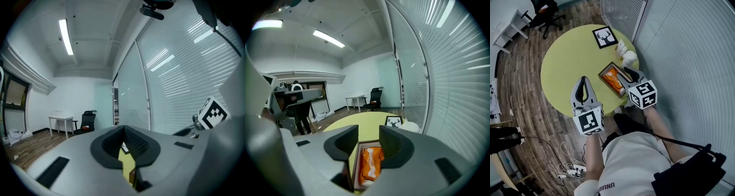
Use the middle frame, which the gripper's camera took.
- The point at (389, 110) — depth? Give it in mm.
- 2220 millimeters
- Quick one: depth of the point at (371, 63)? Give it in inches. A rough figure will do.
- 91 inches
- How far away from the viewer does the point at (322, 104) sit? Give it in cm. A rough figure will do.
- 245 centimeters
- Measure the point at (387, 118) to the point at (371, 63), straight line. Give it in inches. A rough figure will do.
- 96 inches
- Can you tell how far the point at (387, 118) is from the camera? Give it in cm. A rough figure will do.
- 53 centimeters
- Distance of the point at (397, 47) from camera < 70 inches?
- yes
